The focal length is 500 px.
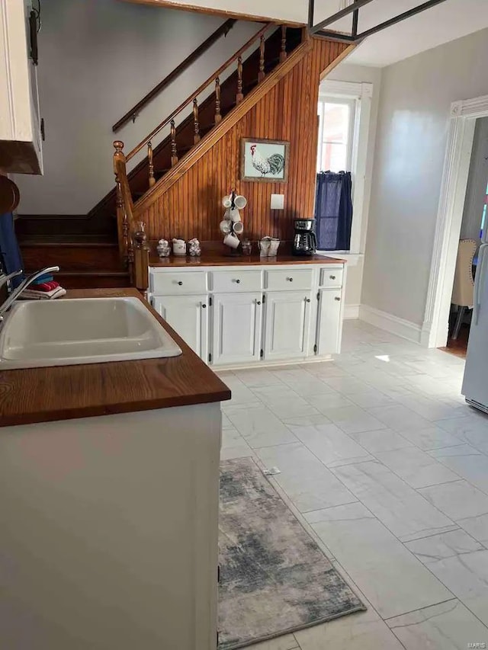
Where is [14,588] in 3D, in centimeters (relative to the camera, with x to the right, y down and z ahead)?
(-54, 62, 118)

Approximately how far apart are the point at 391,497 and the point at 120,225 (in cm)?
272

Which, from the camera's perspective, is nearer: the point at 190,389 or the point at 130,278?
the point at 190,389

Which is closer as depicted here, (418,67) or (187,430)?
(187,430)

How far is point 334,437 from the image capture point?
10.1 feet

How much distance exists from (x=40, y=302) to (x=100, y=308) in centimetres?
24

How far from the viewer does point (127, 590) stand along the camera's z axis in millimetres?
1292

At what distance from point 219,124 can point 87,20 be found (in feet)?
5.40

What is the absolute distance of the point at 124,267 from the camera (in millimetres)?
3900

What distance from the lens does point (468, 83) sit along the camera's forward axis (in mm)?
4320

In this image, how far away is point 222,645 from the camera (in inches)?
63.8

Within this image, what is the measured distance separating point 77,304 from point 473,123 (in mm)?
3998

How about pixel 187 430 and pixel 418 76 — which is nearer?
pixel 187 430

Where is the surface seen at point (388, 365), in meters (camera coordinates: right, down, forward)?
(1.28, 0.36, 4.45)

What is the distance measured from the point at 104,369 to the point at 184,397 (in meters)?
0.28

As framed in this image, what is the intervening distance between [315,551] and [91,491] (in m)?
1.19

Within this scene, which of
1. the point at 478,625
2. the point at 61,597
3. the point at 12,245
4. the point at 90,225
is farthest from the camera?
the point at 90,225

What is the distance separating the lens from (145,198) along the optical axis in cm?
402

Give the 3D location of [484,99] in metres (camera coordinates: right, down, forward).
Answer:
(1.99, -1.86, 4.14)

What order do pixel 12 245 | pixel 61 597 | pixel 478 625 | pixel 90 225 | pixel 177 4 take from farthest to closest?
pixel 90 225
pixel 177 4
pixel 12 245
pixel 478 625
pixel 61 597

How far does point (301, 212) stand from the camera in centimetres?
459

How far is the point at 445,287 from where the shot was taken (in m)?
4.81

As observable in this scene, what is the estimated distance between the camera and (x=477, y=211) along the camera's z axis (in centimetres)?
566
